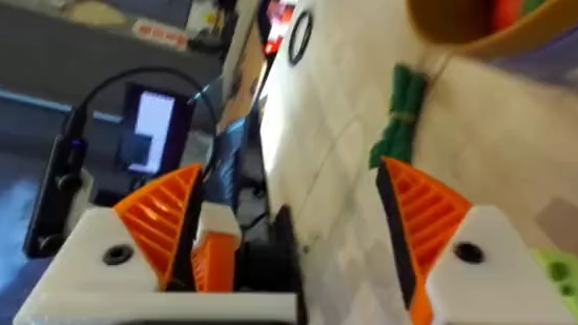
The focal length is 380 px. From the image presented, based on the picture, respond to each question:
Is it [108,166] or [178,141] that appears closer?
[178,141]

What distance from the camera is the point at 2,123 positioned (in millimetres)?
2597

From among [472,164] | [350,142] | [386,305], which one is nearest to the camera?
[472,164]

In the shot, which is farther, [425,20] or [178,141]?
[178,141]

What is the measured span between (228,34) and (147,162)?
1.22 meters

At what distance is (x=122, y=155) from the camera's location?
2.07m

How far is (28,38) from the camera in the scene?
260.6 centimetres

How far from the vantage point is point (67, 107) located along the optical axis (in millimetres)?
2856

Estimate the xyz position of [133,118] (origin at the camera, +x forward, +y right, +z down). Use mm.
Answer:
(1952, -796, -227)

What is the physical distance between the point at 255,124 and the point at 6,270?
195.7 centimetres

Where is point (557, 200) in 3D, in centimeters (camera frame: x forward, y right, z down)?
(22.0, 15.1, 2.1)

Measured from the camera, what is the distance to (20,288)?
2.04 m

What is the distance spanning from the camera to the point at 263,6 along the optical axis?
6.466ft

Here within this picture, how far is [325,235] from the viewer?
47.3cm

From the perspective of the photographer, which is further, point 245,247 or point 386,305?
point 245,247

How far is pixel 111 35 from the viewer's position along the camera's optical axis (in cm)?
274.8

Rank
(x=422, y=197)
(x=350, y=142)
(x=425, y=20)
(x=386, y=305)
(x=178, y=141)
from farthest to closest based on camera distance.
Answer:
(x=178, y=141) → (x=350, y=142) → (x=386, y=305) → (x=425, y=20) → (x=422, y=197)

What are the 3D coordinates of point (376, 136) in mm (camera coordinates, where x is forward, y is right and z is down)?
(411, 93, -28)

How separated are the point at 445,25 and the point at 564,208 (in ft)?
0.39

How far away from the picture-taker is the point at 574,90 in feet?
0.73

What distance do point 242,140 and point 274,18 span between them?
0.36 m

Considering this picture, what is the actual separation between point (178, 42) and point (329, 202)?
9.679ft

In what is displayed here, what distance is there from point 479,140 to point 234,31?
8.193ft
